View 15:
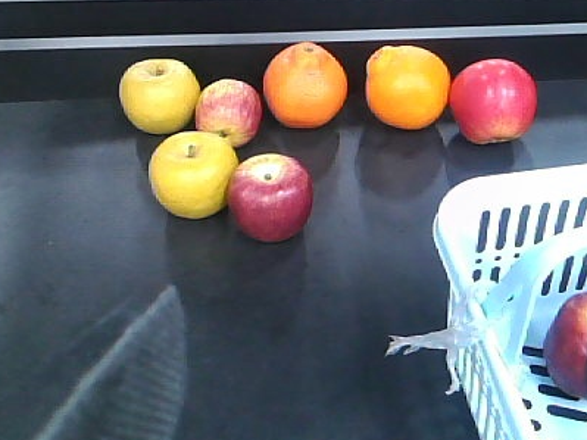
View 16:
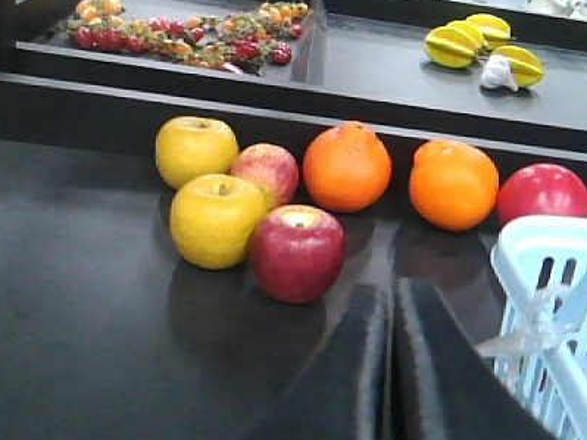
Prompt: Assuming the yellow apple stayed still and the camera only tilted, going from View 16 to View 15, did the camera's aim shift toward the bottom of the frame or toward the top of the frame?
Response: toward the bottom of the frame

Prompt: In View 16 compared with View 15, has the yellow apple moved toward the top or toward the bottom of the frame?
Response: toward the bottom

